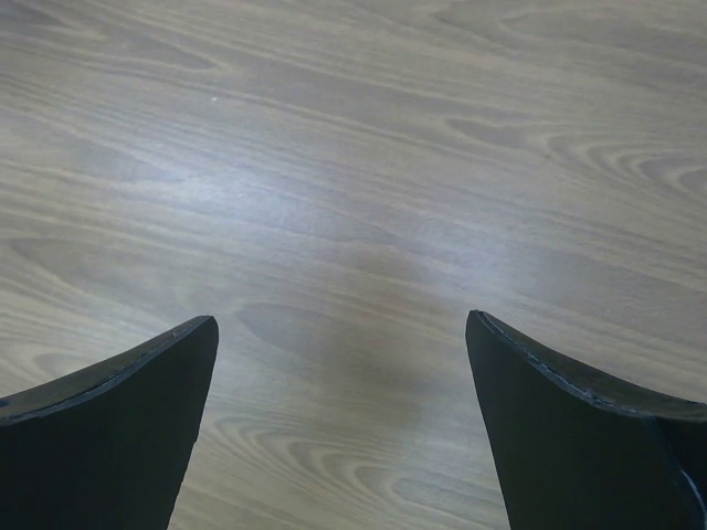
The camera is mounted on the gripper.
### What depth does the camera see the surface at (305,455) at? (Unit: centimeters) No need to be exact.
26 cm

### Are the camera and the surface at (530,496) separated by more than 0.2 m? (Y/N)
N

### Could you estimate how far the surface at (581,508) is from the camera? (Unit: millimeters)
75 mm

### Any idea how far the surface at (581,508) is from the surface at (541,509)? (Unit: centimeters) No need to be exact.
2 cm

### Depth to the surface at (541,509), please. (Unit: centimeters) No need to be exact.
9 cm

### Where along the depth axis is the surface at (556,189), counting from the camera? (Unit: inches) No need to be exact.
10 in

